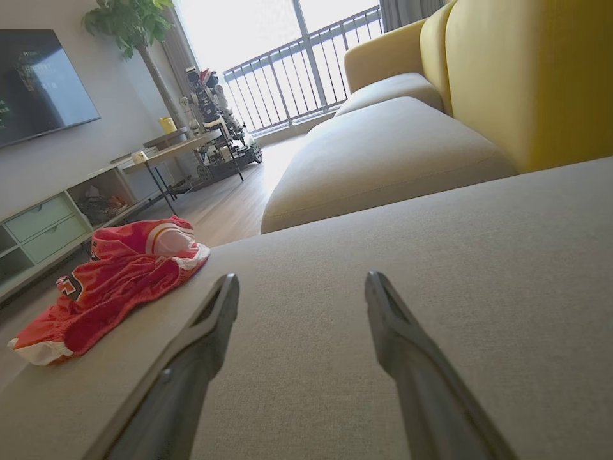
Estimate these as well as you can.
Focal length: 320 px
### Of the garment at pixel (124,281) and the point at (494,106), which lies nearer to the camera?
Going with the garment at pixel (124,281).

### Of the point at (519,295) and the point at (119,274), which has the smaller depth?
Closer: the point at (519,295)

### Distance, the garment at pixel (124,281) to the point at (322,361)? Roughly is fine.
Straight line: 331 millimeters.

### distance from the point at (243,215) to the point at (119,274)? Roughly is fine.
1522 millimeters

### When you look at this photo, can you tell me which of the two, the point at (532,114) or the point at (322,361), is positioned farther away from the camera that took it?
The point at (532,114) is farther.

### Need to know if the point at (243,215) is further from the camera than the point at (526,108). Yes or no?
Yes

